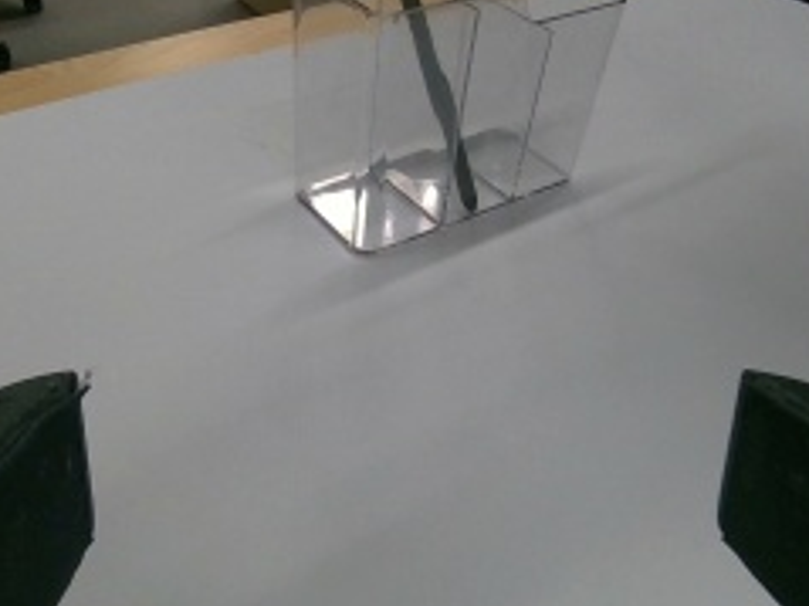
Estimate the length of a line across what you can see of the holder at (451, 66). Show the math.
Actual size ~ 13.2 cm
Edge pixels: (296, 104), (590, 104)
Size in the image = 590 - 296 = 294 px
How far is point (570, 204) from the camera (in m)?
0.35
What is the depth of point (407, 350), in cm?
27.6
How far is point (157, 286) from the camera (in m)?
0.30
